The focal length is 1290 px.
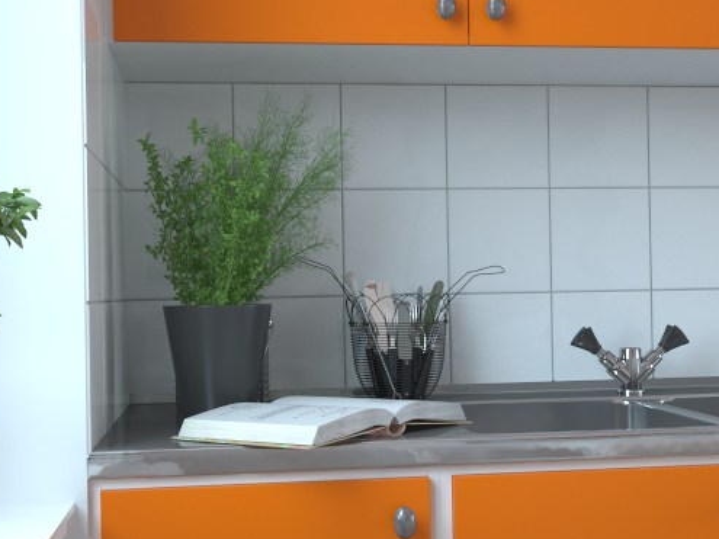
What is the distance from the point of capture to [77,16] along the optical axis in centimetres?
155

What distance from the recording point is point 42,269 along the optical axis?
154cm

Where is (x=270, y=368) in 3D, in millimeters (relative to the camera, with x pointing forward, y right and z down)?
(2236, -152, 171)

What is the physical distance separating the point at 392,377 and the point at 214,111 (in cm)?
55

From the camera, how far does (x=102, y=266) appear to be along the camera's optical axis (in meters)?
1.74

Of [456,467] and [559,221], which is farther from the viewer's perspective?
[559,221]

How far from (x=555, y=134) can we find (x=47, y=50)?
1.04m

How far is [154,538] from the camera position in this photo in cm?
155

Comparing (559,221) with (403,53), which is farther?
(559,221)

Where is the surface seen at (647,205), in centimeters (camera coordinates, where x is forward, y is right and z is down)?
(232, 52, -12)

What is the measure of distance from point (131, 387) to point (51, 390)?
67 cm

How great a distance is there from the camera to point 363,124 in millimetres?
2263

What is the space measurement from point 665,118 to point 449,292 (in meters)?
0.51

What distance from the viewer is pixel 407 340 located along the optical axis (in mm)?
2186

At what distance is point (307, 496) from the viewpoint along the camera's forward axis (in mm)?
1570

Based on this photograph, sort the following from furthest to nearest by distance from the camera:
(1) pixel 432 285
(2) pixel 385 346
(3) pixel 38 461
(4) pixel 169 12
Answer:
(1) pixel 432 285 > (2) pixel 385 346 > (4) pixel 169 12 > (3) pixel 38 461

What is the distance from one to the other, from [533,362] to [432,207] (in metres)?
0.33

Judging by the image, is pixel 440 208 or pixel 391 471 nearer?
pixel 391 471

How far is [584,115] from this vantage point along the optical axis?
7.56ft

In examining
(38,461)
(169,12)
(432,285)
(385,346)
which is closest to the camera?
(38,461)

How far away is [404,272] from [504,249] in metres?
0.19

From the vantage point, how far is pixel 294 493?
157 cm

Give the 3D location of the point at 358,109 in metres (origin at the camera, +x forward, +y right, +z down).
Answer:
(2.26, 0.00, -0.28)
